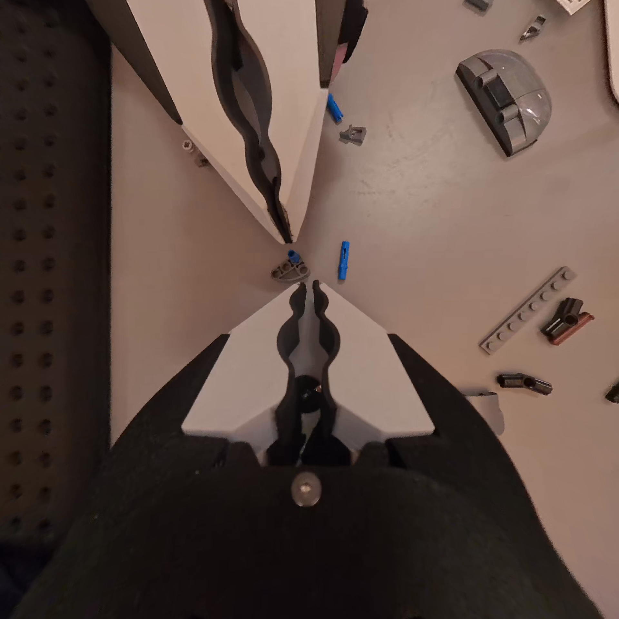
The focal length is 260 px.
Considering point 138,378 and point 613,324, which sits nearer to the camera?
point 613,324

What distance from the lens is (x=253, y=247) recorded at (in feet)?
0.584

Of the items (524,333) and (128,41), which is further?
(524,333)

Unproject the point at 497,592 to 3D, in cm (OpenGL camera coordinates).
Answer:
(2.8, -4.2, -3.8)

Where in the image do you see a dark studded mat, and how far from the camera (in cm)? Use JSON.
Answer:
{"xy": [50, 268], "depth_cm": 17.6}

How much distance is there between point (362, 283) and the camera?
0.166 metres

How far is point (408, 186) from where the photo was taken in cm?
16.5

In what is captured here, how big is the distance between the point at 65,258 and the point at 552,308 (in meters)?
0.308

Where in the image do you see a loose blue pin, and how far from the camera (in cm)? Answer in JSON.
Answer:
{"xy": [343, 260], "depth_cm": 16.4}

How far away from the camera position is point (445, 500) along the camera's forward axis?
4.8cm

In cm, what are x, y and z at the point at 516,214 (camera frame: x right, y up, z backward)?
(12.4, 5.7, -15.5)

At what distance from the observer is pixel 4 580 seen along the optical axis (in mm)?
155

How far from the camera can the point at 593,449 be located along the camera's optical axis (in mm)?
144

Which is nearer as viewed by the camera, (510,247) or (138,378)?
(510,247)

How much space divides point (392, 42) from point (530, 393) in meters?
0.235

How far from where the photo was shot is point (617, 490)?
0.141 metres

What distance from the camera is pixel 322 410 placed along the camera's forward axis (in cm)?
16.5

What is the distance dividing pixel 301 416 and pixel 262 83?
226 mm

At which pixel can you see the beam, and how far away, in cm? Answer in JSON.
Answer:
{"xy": [288, 270], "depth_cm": 17.0}

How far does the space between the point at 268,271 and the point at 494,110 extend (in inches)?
6.46
